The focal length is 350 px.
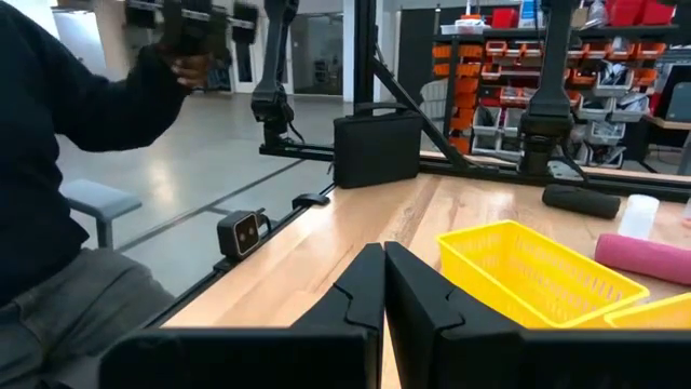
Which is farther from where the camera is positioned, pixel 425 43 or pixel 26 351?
pixel 425 43

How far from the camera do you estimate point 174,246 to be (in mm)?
1909

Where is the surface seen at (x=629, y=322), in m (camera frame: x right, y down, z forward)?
(0.221, 0.099, 0.270)

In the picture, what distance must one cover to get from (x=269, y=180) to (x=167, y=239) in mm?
1010

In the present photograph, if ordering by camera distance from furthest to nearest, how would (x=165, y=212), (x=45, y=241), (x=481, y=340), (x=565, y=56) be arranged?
(x=165, y=212)
(x=565, y=56)
(x=45, y=241)
(x=481, y=340)

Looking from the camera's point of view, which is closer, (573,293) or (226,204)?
(573,293)

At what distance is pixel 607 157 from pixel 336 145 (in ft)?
6.703

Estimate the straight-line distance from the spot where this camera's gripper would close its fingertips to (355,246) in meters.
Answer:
0.375

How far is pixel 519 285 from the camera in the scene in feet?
1.382

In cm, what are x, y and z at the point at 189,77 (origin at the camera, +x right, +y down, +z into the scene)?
(-22.7, -17.0, 50.1)

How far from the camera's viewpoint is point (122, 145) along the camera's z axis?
55.5 cm

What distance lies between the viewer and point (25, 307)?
1.280 feet

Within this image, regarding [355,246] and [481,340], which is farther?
[355,246]

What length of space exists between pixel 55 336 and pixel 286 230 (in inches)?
11.53

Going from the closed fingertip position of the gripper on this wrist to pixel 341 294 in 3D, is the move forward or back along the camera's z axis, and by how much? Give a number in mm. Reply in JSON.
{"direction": "back", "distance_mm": 40}

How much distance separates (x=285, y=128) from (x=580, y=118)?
1.912 metres

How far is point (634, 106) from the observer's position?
6.097 feet

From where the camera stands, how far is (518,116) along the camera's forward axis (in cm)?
223.9

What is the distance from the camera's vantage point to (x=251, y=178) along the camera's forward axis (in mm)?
2887

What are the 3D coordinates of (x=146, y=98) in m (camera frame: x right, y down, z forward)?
(-0.297, -0.143, 0.513)

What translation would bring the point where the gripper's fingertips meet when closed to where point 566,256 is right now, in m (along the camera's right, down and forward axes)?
(0.224, 0.047, 0.262)

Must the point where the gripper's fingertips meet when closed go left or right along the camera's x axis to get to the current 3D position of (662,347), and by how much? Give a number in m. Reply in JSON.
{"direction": "right", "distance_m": 0.019}

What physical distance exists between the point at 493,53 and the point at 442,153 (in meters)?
1.722

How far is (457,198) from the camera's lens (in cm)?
64.4

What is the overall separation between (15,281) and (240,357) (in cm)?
51.0

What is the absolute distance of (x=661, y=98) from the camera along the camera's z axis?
1868 millimetres

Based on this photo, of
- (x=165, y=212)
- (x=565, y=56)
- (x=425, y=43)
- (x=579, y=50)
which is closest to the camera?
(x=565, y=56)
